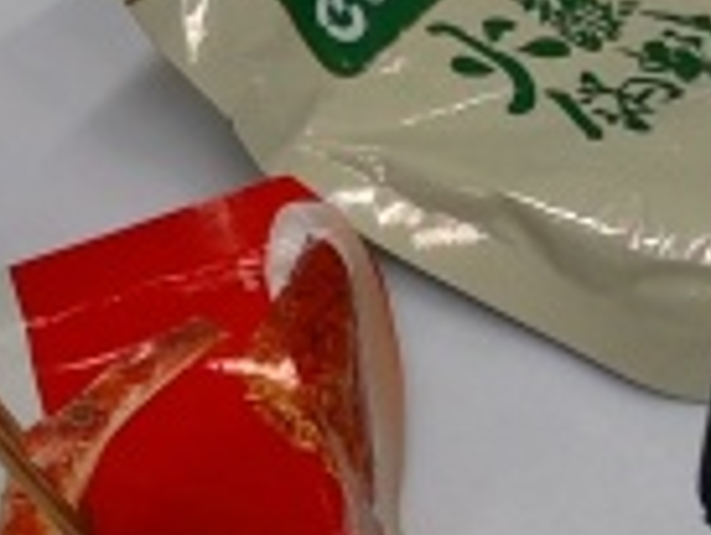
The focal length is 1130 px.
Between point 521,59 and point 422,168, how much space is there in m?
0.04

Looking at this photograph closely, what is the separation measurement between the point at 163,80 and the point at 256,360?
8.4cm

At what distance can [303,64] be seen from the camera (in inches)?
8.51

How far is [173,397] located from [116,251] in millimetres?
32

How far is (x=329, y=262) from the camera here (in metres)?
0.18

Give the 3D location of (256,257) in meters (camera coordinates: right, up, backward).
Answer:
(-0.017, 0.002, -0.185)

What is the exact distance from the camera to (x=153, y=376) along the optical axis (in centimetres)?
16.6

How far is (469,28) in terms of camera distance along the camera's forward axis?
0.23m

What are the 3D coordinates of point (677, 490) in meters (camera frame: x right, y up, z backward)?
(0.049, -0.035, -0.191)

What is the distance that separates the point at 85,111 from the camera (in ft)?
0.73

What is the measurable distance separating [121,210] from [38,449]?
61 mm

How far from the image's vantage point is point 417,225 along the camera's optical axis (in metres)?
0.20

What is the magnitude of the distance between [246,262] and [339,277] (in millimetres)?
15

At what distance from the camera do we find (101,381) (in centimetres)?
16.7

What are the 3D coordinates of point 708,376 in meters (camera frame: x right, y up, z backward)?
(0.055, -0.018, -0.196)

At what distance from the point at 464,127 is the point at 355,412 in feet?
0.22

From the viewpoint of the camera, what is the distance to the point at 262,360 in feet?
0.55

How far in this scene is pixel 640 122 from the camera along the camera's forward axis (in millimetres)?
216
